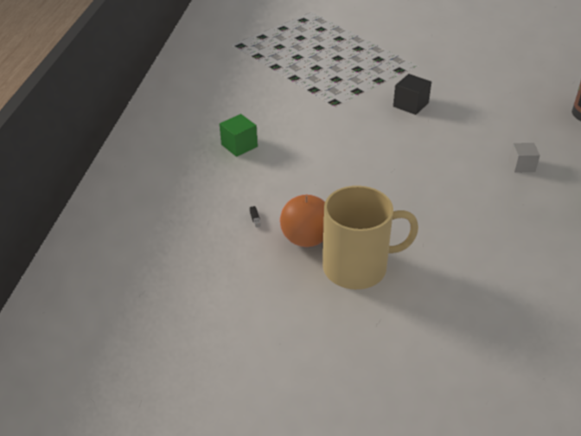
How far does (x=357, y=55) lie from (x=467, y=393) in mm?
746

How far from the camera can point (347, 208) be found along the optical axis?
89.6cm

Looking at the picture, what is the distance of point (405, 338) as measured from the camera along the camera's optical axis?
2.707ft

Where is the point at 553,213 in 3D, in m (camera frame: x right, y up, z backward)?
(0.369, 0.007, -0.985)

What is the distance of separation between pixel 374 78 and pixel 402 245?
1.518ft

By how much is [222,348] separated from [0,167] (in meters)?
0.380

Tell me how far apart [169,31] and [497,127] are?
75.2 centimetres

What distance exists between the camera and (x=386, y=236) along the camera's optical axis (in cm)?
84.2

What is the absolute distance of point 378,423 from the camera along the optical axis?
0.742 meters

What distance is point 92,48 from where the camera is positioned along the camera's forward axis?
1.141 meters

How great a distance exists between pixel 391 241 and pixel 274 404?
296mm

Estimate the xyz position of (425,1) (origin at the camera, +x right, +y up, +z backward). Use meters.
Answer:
(0.287, 0.460, -1.488)

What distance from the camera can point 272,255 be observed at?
3.050ft

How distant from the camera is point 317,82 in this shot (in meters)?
1.252

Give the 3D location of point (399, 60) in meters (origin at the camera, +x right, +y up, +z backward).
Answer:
(0.202, 0.294, -1.306)

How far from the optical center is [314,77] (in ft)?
4.150

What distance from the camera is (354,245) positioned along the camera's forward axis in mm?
832
